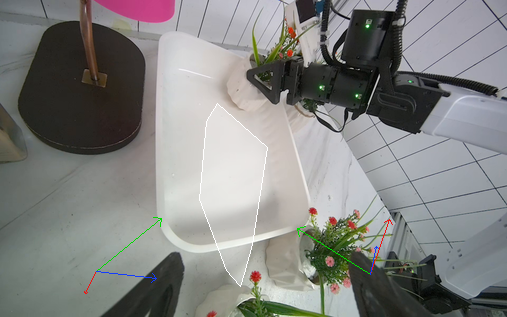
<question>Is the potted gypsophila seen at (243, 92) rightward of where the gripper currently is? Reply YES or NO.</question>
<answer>NO.</answer>
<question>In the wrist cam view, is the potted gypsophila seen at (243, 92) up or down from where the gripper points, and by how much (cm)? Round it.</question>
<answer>4 up</answer>
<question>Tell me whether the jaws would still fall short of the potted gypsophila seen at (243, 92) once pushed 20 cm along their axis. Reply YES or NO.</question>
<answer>YES.</answer>
